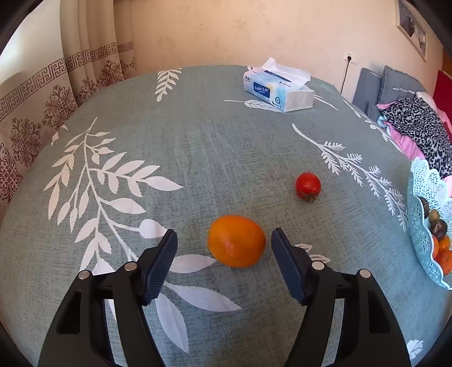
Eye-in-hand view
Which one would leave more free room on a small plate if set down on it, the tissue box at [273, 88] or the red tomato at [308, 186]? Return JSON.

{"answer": "the red tomato"}

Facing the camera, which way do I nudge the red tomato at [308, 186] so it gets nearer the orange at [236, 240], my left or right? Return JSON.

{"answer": "right"}

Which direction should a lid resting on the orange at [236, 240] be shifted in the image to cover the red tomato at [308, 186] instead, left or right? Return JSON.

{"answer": "right"}

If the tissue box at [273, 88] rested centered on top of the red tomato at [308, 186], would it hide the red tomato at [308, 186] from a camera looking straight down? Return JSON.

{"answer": "yes"}

